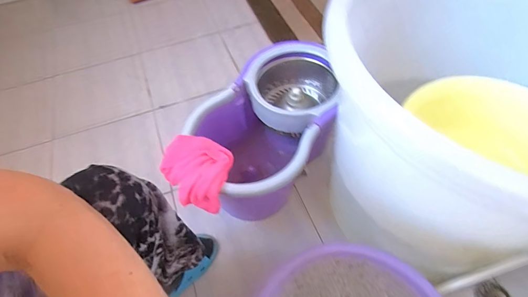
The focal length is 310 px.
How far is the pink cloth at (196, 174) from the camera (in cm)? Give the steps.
Opposite edges: (204, 137), (184, 205)
Actual size ≈ 13.5 cm
Size in the image = √((204 − 184)² + (205 − 137)²) = 71 px
Depth = focal length × actual size ÷ size in the image = 310 × 13.5 ÷ 71 = 58.9 cm
